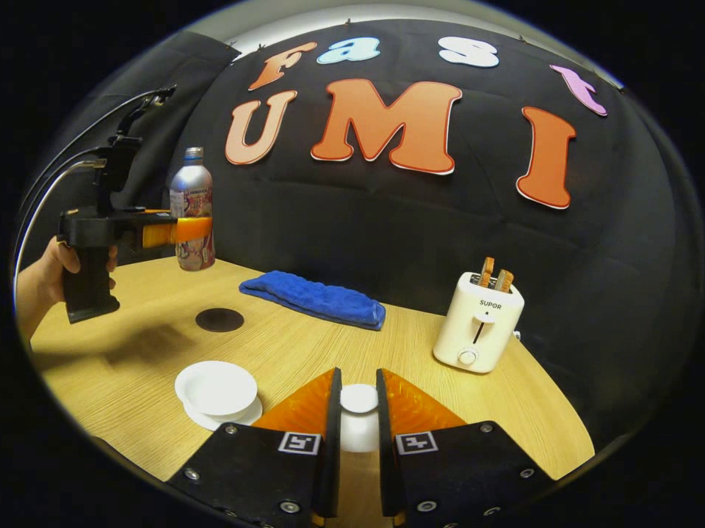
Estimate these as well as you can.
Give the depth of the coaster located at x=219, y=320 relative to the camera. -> about 38.6 cm
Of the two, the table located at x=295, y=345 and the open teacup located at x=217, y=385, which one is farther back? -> the table
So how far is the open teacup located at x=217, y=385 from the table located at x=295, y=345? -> about 20.0 cm
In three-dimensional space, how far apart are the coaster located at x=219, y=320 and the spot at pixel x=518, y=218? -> about 65.2 cm
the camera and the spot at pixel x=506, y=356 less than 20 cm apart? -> no
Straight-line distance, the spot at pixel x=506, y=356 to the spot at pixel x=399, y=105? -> about 67.3 cm
